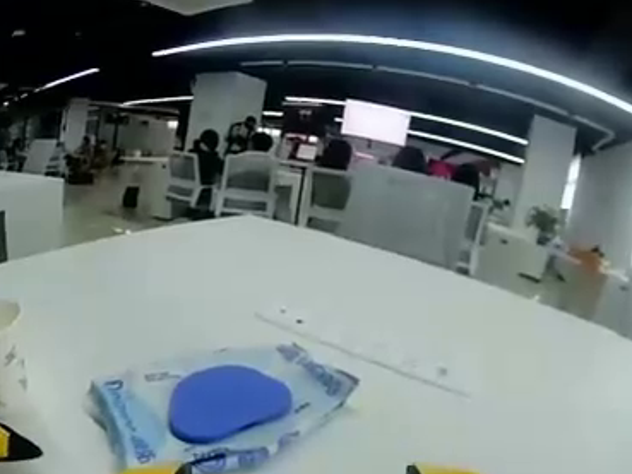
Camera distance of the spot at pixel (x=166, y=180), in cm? 356.2
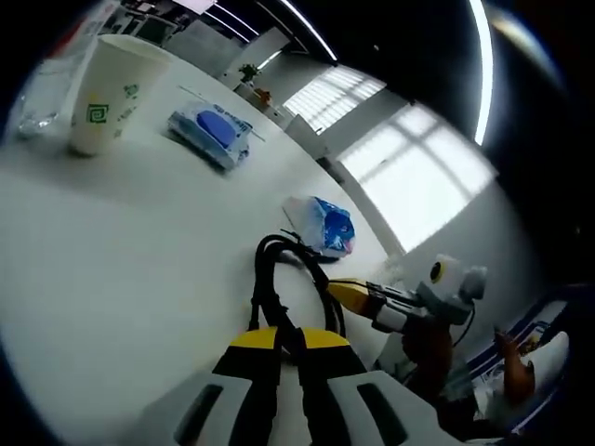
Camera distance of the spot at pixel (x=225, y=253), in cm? 16.3
